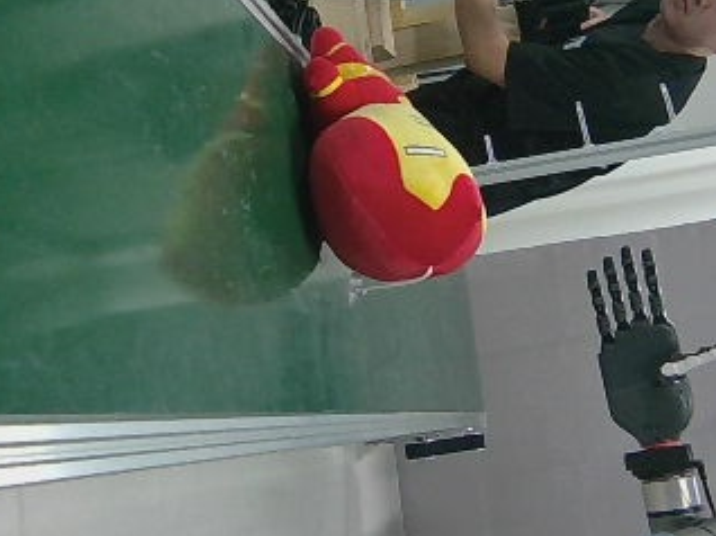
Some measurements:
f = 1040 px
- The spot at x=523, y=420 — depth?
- 179.5 cm or so.
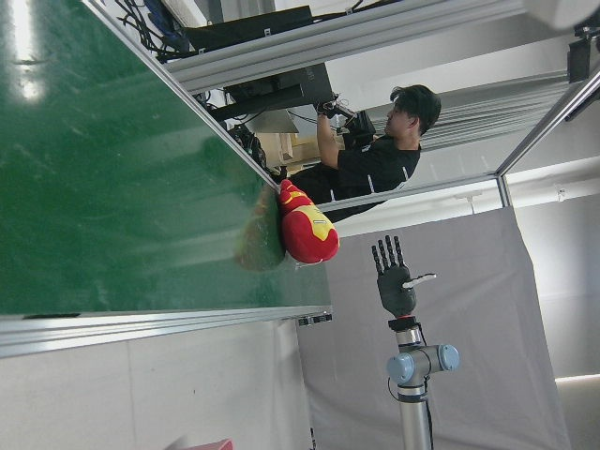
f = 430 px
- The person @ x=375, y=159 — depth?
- 193.4 cm or so.
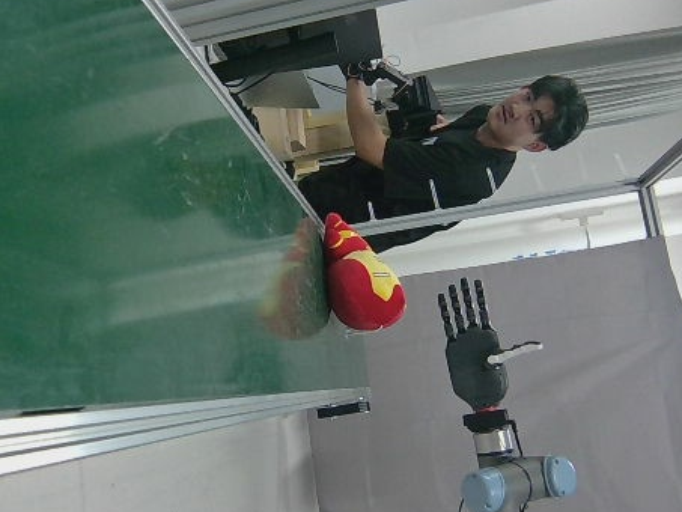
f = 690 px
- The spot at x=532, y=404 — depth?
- 172.2 cm or so.
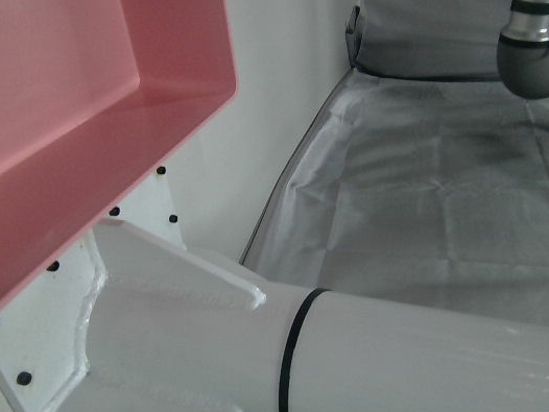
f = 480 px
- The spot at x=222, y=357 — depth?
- 36.3 cm or so.
